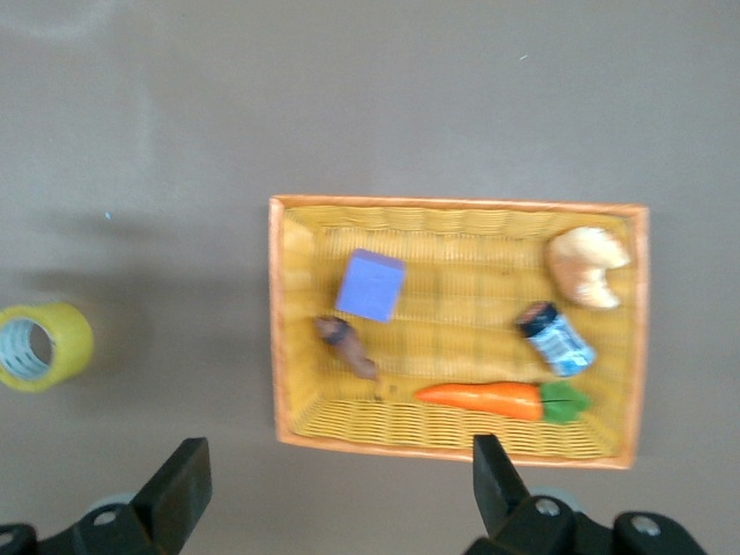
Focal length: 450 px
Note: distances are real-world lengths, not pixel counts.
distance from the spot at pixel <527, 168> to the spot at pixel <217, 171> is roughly 37.3 cm
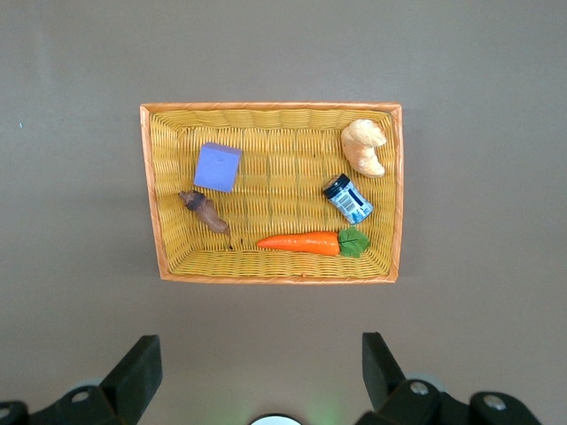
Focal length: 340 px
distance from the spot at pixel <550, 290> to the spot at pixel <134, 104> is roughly 80.9 cm
